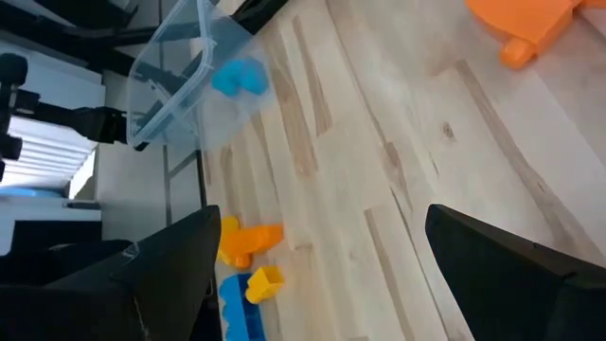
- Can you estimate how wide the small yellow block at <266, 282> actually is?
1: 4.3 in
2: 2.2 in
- 2
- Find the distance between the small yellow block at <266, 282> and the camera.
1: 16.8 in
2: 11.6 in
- 1
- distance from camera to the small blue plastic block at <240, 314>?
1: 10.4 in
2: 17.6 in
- 2
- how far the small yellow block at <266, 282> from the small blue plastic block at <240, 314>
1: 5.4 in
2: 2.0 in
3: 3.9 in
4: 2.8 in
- 4
